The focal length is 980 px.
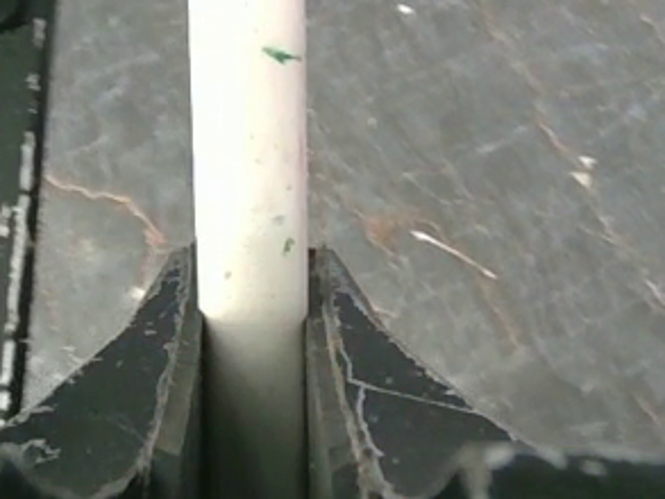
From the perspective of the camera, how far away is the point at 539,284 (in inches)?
13.16

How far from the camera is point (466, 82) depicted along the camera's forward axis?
1.253ft

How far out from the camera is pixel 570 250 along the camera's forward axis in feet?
1.108

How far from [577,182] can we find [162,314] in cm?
26.2

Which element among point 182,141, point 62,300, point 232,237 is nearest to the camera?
point 232,237

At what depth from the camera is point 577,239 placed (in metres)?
0.339

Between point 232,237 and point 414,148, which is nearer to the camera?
point 232,237

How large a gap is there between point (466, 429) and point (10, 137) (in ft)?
1.220

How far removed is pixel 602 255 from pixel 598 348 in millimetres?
34

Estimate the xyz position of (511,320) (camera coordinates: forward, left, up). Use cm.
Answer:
(32.9, -5.8, -2.3)

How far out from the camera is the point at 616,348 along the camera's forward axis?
31.8 centimetres

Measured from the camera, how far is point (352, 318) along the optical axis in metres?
0.112

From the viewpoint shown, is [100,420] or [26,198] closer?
[100,420]

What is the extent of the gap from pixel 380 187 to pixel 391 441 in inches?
11.37

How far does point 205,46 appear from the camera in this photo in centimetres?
10.6

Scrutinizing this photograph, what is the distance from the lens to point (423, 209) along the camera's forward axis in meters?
0.357

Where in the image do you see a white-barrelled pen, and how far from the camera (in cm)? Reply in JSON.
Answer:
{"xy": [248, 100], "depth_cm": 10.8}

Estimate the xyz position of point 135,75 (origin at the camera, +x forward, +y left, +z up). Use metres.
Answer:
(0.421, 0.087, 0.076)
